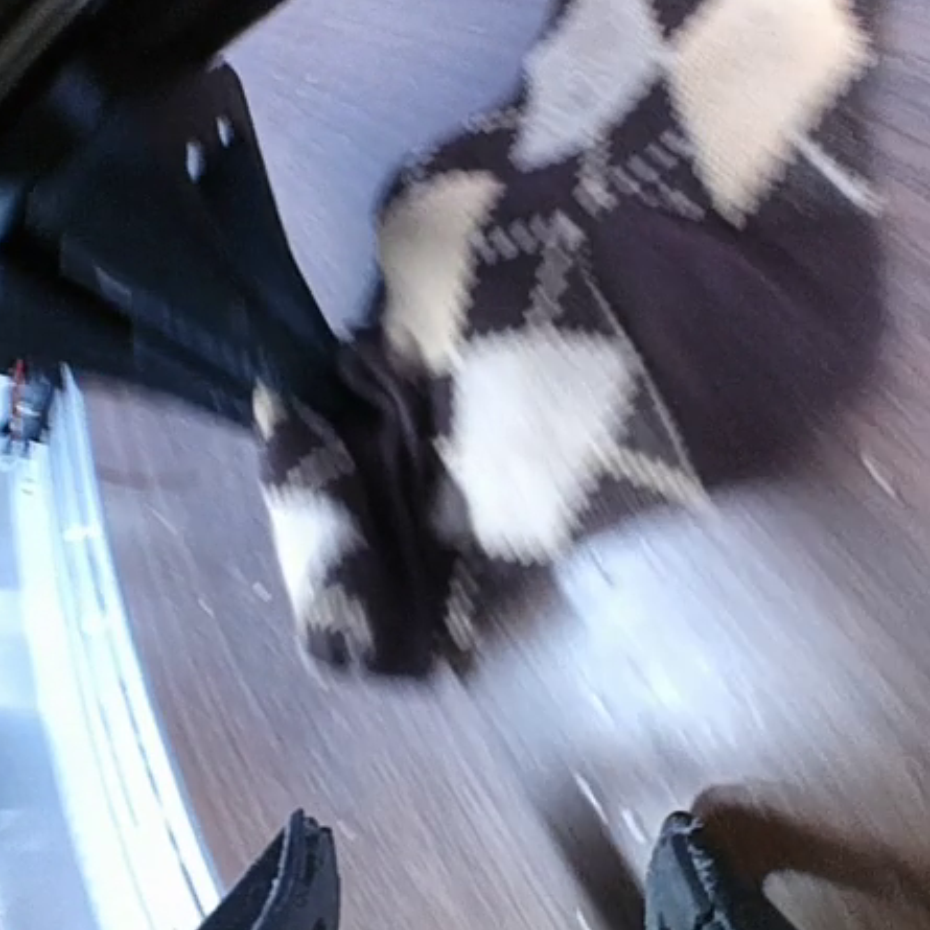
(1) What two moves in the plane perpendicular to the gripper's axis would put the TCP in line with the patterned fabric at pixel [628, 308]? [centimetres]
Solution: Shift 2.3 centimetres to the right and 6.6 centimetres up.
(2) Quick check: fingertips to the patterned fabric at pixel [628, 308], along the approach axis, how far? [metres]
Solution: Still 0.052 metres.
